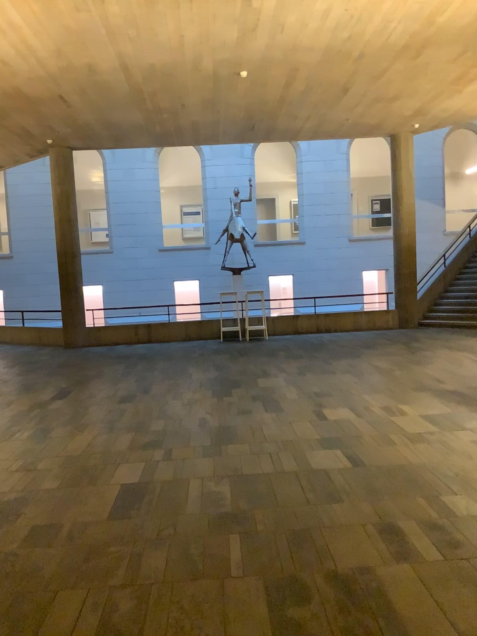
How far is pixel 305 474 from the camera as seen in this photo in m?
3.97

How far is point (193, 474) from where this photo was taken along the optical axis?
4.07 m

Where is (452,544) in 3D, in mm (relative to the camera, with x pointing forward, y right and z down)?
(2912, 1184, 1285)

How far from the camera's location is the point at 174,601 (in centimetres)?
252

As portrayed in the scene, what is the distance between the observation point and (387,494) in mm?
3566

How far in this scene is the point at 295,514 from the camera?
3.33 m

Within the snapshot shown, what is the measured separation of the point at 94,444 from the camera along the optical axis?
16.0ft

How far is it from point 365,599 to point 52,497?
2320 mm

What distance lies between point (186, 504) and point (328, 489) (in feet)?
3.24

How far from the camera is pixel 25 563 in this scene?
2881 millimetres

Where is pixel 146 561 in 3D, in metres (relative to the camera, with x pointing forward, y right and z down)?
(2.87, -0.49, 1.36)

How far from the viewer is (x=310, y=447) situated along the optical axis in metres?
4.57

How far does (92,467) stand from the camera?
431 centimetres

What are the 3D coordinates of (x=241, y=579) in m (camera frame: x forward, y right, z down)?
(2.67, 0.02, 1.36)
